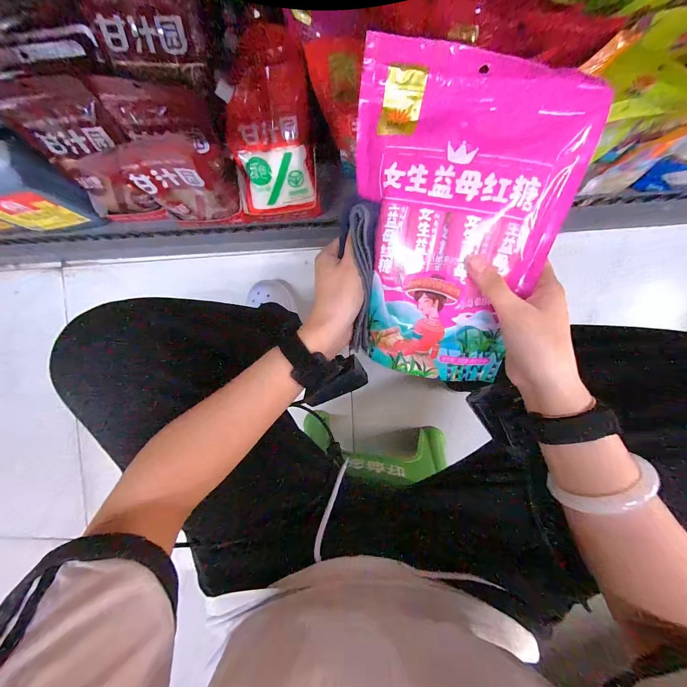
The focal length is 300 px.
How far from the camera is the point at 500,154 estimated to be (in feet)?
0.74

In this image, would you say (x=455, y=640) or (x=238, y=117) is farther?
(x=238, y=117)

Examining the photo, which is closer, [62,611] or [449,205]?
[62,611]

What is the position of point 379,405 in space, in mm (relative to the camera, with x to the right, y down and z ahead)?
(95, 164, 780)

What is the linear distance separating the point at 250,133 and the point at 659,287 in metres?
0.94

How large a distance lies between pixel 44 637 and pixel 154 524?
86 mm

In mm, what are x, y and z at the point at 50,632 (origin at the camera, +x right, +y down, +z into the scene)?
(-157, 155, 158)

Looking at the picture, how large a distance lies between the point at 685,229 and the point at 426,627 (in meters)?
0.93

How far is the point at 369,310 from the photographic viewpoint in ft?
0.96

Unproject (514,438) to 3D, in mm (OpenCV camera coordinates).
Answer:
(154, 86, 267)

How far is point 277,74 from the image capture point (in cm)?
40.8

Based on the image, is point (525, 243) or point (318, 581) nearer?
point (525, 243)

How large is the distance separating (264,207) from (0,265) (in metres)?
0.87

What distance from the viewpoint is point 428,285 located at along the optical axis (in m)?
0.26

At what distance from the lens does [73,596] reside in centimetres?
17.5

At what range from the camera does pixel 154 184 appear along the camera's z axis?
454mm

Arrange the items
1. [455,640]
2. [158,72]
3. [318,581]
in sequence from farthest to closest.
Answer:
[158,72]
[318,581]
[455,640]

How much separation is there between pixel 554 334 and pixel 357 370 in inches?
6.90

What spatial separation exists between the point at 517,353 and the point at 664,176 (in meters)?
0.52

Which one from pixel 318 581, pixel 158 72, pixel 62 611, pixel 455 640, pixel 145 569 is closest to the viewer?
pixel 62 611

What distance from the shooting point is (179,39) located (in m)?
0.37

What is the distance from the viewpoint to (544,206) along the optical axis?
237 millimetres

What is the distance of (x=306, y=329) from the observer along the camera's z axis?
0.27 metres
